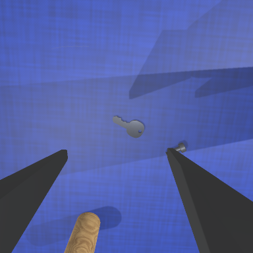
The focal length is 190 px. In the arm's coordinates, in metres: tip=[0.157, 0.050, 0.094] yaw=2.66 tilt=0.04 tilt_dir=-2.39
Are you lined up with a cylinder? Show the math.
Cylinder: at (84, 234)
Where the gripper would land: (122, 121)
Error right in the picture ~ -0.044 m
Error up in the picture ~ -0.120 m
Picture right, in the arm's axes = (cos(yaw), sin(yaw)) = (cos(2.66), sin(2.66)) = (-0.886, 0.463)
Picture up, in the arm's axes = (-sin(yaw), cos(yaw)) = (-0.463, -0.886)
Move = error right * picture right + error up * picture up = -0.044 * (-0.886, 0.463) + (-0.120) * (-0.463, -0.886) = (0.095, 0.086) m
New position = tip + move = (0.157, 0.050) + (0.095, 0.086) = (0.252, 0.136) m
Length of the move = sqrt(0.095**2 + 0.086**2) = 0.128 m
Lined up (within 0.02 m)? 0.128 >= 0.02, so no
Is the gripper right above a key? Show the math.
Key: at (130, 126)
Where the gripper would land: (122, 121)
Error right in the picture ~ 0.009 m
Error up in the picture ~ -0.007 m
Picture right, in the arm's axes = (cos(yaw), sin(yaw)) = (cos(2.66), sin(2.66)) = (-0.886, 0.463)
Picture up, in the arm's axes = (-sin(yaw), cos(yaw)) = (-0.463, -0.886)
Move = error right * picture right + error up * picture up = 0.009 * (-0.886, 0.463) + (-0.007) * (-0.463, -0.886) = (-0.005, 0.010) m
New position = tip + move = (0.157, 0.050) + (-0.005, 0.010) = (0.152, 0.060) m
Length of the move = sqrt((-0.005)**2 + 0.010**2) = 0.011 m
Lined up (within 0.02 m)? 0.011 < 0.02, so yes
